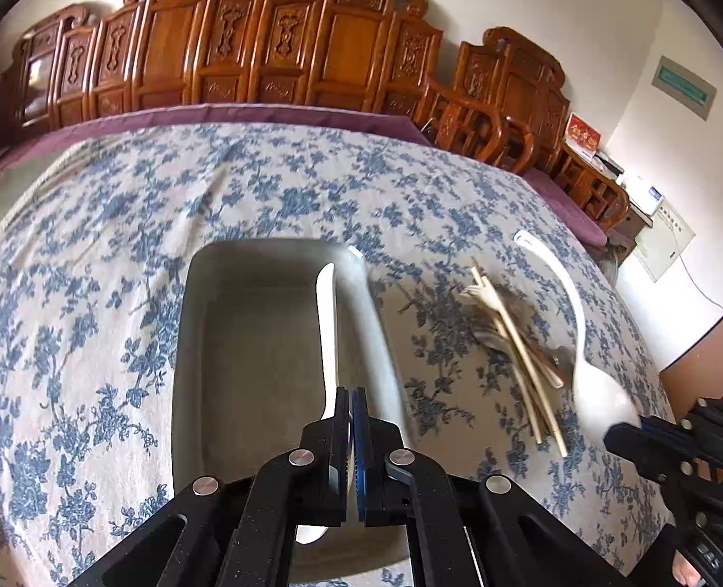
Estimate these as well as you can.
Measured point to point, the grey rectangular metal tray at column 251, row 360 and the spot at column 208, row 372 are 0.032 m apart.
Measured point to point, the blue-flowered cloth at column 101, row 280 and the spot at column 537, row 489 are 0.420 m apart.
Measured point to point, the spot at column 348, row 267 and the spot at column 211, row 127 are 0.452 m apart.
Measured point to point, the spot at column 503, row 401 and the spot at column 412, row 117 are 1.205 m apart.
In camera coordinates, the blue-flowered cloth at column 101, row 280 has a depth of 0.206 m.
